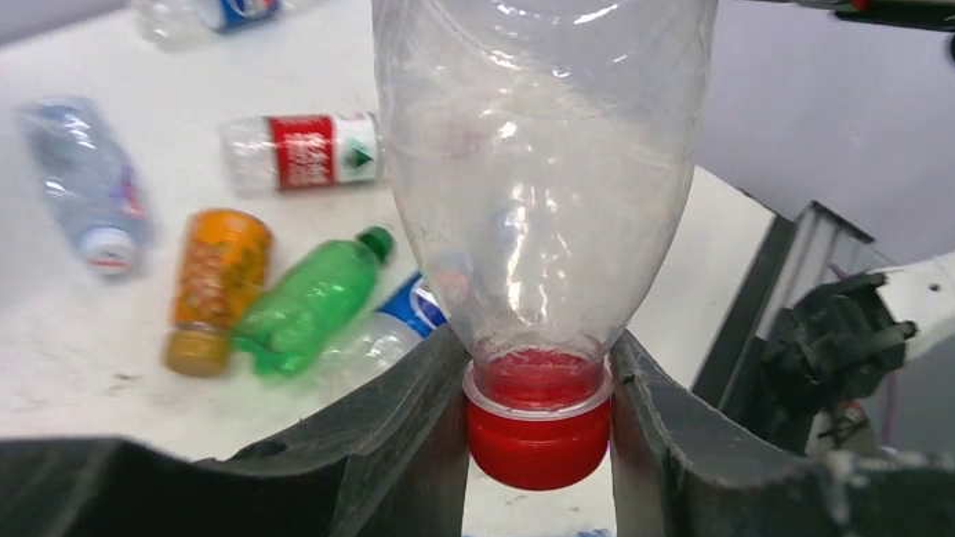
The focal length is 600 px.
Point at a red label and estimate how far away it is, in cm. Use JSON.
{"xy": [304, 133], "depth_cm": 50.9}
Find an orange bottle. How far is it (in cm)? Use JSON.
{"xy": [231, 236], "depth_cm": 42.9}
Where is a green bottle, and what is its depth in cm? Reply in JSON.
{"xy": [300, 312], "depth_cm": 41.3}
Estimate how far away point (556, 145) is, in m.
0.098
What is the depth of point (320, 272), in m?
0.446
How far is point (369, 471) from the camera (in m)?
0.070
